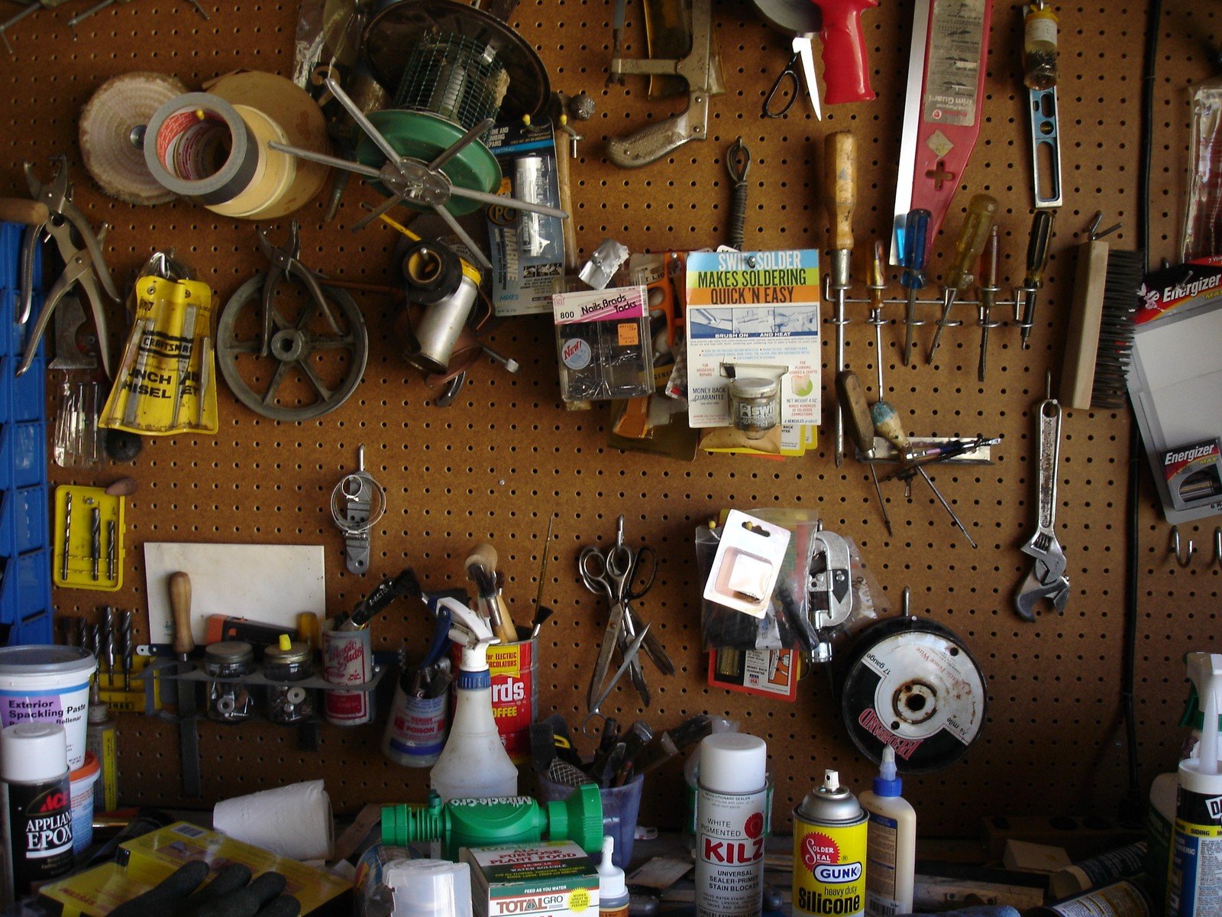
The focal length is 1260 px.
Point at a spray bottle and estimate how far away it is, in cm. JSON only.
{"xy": [472, 719], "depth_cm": 132.7}
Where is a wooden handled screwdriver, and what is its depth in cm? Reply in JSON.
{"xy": [841, 246], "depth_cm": 136.2}
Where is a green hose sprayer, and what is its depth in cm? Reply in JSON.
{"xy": [498, 821], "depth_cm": 118.3}
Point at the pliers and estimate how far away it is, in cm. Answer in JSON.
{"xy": [71, 256], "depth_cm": 146.1}
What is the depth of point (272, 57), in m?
1.464
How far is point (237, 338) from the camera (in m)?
1.485
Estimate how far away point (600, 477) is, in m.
1.441
